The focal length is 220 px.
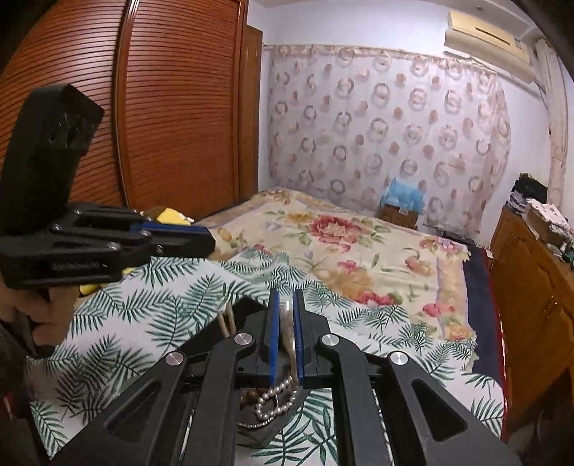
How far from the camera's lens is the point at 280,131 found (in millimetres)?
2021

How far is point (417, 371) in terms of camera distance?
0.056 m

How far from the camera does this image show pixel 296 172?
2149 millimetres

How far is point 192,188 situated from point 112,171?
0.448 meters

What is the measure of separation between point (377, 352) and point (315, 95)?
2.084 meters

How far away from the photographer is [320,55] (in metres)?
1.468

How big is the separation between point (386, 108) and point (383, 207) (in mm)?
871

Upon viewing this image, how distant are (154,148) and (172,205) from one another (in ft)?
0.987

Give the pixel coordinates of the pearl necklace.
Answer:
(273, 393)

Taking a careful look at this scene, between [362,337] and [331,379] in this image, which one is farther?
[362,337]

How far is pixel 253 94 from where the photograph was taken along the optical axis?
1.730 m

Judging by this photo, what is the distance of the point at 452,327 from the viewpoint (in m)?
0.562

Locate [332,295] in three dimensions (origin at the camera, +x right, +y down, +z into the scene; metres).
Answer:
(0.155, 0.177, 0.711)

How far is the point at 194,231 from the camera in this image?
140mm

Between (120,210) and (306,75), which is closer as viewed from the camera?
(120,210)

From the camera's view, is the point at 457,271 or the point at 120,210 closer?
the point at 120,210

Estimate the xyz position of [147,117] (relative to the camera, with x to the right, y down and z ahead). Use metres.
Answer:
(-0.578, -0.524, 0.684)

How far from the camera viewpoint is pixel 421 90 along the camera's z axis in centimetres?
122.6
